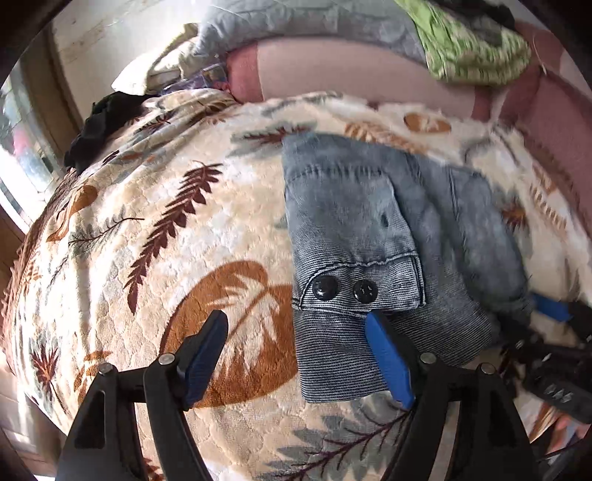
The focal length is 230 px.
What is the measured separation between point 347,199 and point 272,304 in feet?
0.325

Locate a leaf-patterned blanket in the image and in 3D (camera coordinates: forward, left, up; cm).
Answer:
[148,230], at (23.2, 17.7, 2.9)

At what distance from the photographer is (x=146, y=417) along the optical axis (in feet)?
0.387

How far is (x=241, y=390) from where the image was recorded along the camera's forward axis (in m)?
0.137

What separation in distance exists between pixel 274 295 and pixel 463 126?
59.8 cm

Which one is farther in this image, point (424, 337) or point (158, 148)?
point (158, 148)

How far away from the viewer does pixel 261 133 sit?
0.346 metres

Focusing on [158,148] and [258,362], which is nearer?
[258,362]

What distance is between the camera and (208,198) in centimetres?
25.5

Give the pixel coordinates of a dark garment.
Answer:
(96, 125)

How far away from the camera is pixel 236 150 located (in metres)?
0.315

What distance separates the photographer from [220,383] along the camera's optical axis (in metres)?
0.139

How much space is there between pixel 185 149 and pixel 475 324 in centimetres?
44.7

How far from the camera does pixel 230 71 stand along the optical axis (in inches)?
17.40

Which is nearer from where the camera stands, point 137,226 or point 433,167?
point 433,167

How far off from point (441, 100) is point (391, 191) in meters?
0.579

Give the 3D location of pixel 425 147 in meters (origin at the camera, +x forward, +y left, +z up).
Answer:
(0.295, -0.213, 0.174)

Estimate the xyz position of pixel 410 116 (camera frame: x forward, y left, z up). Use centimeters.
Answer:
(38.8, -25.6, 30.7)

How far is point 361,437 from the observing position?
0.372ft
